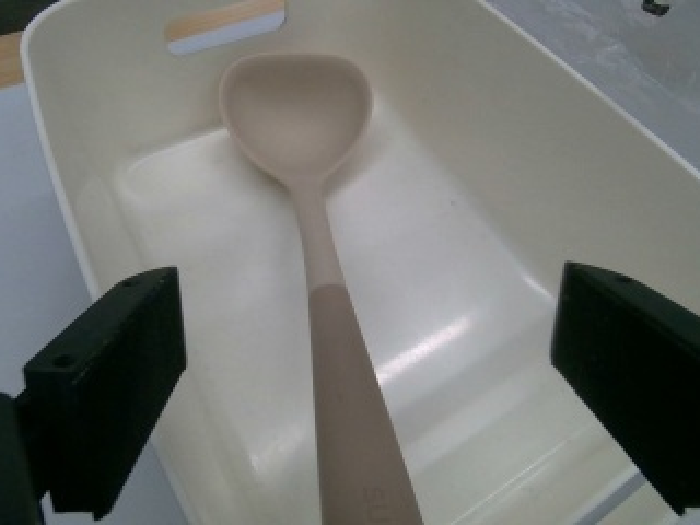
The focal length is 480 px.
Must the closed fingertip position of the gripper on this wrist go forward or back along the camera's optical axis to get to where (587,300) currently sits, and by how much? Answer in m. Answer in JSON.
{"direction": "back", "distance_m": 0.023}

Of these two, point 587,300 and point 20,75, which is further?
point 20,75

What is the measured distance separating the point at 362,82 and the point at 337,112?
0.072ft

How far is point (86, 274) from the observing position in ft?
0.429

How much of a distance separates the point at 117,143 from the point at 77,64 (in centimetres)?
5.1

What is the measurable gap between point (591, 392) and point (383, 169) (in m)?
0.219

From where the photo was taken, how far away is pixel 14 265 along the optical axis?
0.765 ft

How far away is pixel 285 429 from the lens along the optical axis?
0.206 m

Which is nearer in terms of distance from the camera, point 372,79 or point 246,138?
point 246,138

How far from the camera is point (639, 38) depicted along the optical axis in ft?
1.322

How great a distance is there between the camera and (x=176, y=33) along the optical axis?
24.1 centimetres

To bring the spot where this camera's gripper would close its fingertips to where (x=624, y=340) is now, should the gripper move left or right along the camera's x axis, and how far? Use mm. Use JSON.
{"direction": "right", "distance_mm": 44}

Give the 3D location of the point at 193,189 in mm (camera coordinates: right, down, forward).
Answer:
(-91, -43, 270)

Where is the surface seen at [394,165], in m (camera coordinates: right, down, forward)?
(0.027, -0.060, 0.296)

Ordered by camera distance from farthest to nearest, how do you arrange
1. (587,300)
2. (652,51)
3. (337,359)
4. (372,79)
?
(652,51)
(372,79)
(337,359)
(587,300)

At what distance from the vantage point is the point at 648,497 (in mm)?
208

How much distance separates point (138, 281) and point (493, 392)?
0.597ft

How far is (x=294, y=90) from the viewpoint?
27.8 cm

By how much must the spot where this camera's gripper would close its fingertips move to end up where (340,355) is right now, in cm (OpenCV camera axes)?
(-0.5, 2.0, 2.4)

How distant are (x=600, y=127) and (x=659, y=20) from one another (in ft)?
1.005

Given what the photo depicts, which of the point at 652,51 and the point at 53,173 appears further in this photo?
the point at 652,51

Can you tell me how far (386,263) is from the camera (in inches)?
10.11

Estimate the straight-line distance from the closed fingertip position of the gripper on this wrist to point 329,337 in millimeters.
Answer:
33

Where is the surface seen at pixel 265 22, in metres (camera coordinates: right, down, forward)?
(-0.048, -0.136, 0.266)

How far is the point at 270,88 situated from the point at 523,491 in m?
0.241

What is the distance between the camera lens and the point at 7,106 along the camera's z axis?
0.291 meters

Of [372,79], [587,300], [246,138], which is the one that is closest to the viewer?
[587,300]
